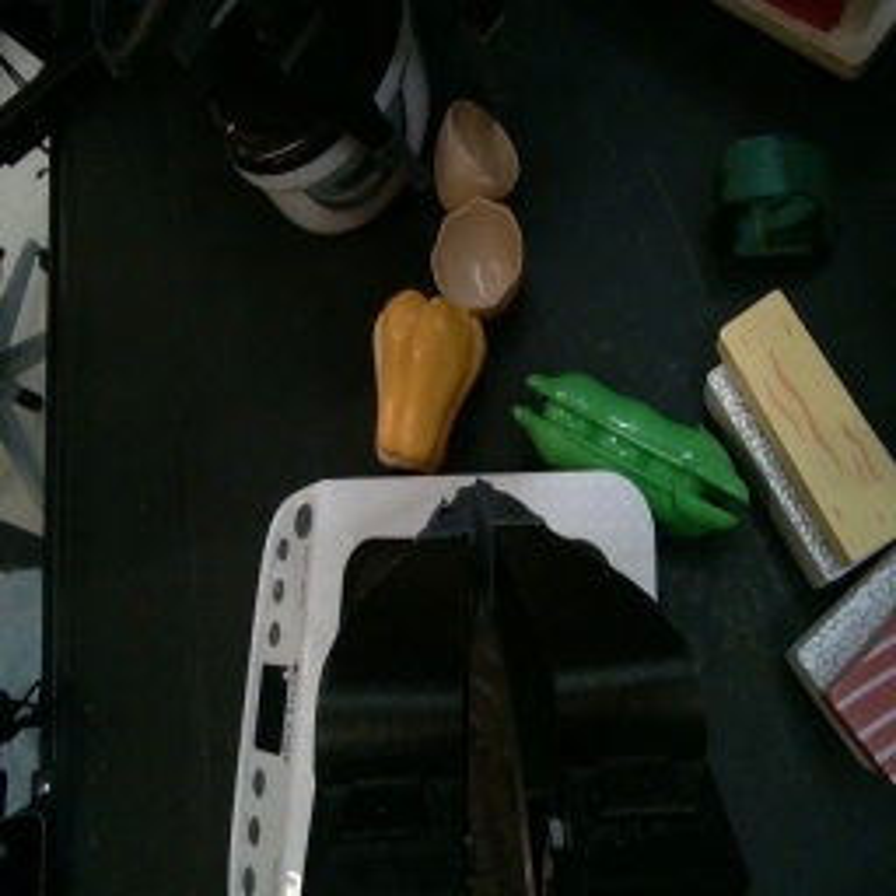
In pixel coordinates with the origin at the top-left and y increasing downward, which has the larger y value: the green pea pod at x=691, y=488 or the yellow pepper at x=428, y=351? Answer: The green pea pod.
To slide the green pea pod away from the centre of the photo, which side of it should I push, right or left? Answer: Left.
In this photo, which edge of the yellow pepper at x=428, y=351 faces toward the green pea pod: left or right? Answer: Right.
